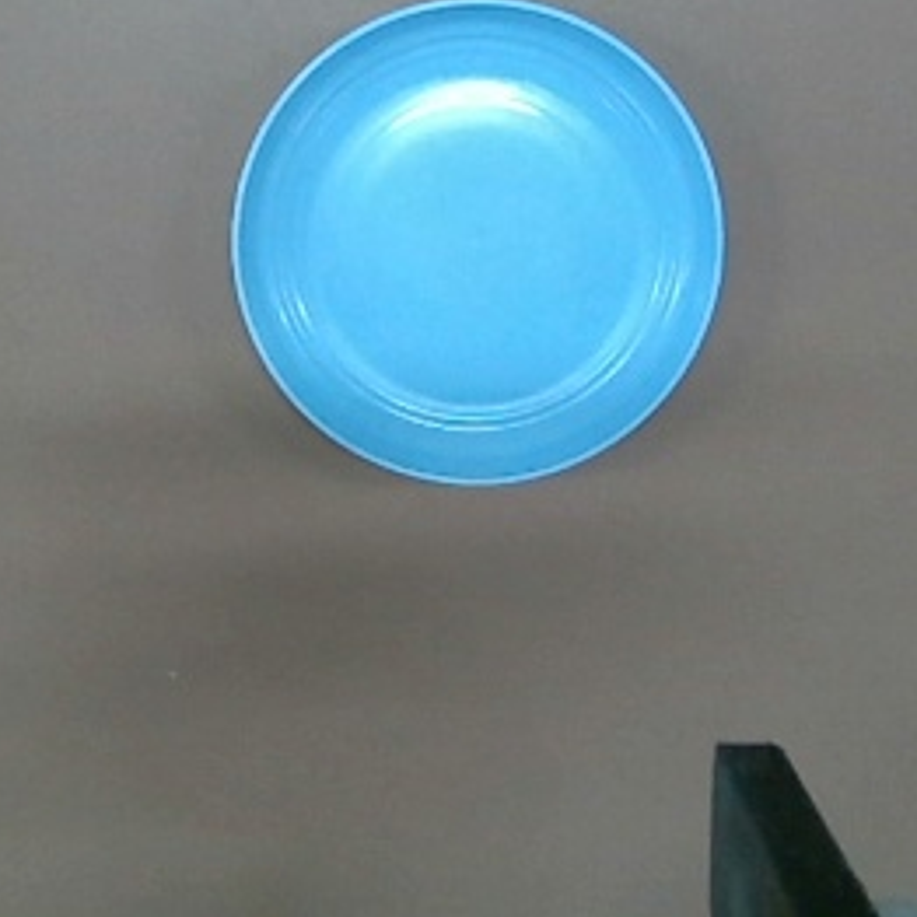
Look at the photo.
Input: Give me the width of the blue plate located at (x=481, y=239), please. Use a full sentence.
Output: The span of the blue plate located at (x=481, y=239) from edge to edge is 19.7 centimeters.
